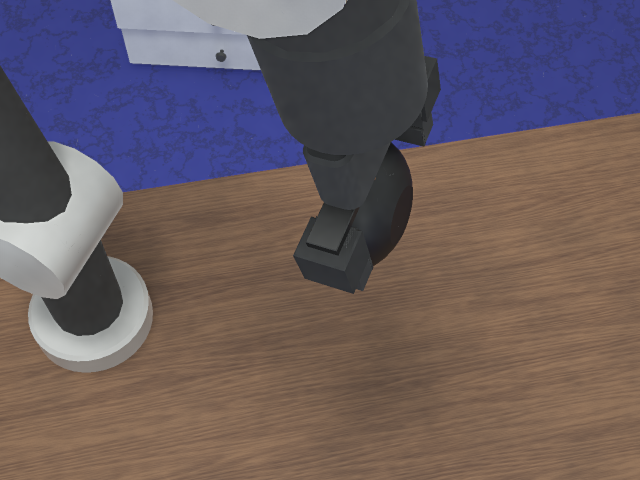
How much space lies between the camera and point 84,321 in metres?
0.804

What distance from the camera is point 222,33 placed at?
2.118m

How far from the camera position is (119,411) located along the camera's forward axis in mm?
824

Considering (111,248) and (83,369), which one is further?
(111,248)

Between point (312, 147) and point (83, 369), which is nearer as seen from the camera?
point (312, 147)

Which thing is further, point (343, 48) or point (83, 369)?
point (83, 369)

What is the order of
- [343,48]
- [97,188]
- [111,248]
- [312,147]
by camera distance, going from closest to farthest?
[343,48] → [312,147] → [97,188] → [111,248]

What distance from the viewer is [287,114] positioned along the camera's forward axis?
15.16 inches

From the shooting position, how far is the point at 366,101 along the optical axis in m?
0.362

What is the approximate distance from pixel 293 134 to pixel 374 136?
0.134 ft

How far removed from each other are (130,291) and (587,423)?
464 millimetres

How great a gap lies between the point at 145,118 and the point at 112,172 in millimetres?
182

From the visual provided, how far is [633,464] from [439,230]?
0.306m

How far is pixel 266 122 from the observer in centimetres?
217.6

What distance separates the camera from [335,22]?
32.1cm

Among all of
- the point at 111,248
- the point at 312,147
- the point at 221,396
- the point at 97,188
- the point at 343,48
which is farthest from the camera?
the point at 111,248

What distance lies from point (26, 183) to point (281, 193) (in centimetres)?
36.8

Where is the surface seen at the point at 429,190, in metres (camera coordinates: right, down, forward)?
(0.123, -0.056, 0.964)

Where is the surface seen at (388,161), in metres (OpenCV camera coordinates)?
(0.039, -0.045, 0.492)

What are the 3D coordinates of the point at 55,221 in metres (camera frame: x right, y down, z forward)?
(-0.209, -0.015, 0.674)

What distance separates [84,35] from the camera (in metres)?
2.334

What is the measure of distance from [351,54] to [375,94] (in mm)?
30

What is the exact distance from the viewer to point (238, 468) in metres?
0.796
